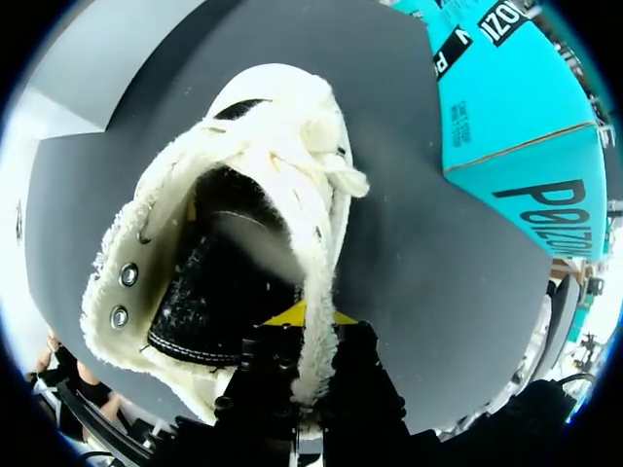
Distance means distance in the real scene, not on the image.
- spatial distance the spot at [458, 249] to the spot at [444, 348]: 11.0 cm
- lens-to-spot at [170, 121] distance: 12.9 cm
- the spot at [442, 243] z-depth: 15.6 cm
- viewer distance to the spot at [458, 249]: 15.9 cm
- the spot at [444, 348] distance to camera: 16.0 cm
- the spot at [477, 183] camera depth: 13.6 cm
